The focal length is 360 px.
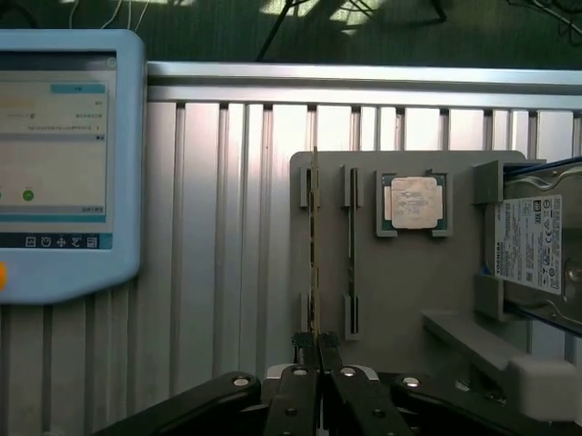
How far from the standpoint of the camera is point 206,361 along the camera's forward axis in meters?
0.323

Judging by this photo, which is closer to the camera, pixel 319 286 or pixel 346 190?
pixel 346 190

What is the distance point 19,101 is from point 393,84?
1.059 feet

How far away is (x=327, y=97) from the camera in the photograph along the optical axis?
0.324 meters

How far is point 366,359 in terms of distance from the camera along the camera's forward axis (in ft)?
1.024

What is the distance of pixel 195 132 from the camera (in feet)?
1.067

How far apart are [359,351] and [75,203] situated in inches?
10.67

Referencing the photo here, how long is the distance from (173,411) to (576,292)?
0.229 meters

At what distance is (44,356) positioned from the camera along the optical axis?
0.328 meters

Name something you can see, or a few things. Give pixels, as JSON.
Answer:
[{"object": "ram", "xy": [314, 245]}]

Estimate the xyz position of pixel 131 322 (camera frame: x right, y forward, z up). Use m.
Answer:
(-0.145, 0.326, -0.092)

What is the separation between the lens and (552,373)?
177 millimetres

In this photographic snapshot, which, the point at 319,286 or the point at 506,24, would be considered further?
the point at 506,24

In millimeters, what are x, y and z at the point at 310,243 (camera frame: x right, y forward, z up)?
(17, 303, -18)

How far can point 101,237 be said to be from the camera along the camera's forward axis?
0.293m

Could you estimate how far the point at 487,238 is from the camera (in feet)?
0.982

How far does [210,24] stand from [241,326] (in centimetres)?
113.7

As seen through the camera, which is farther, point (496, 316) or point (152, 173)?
point (152, 173)
